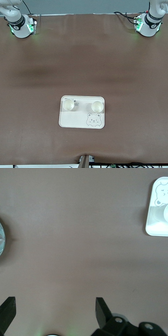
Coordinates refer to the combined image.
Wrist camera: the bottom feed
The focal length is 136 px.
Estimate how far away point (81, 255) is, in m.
0.605
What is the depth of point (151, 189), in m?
0.530
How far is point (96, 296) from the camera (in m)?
0.639
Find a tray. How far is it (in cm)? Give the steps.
Location: (157, 229)
Edge pixels: (159, 177), (159, 236)
Span in the image = 236 − 177 = 59 px
Physical span ≈ 22.3 cm
Depth = focal length × physical span / span in the image = 136 × 22.3 / 59 = 51.4 cm
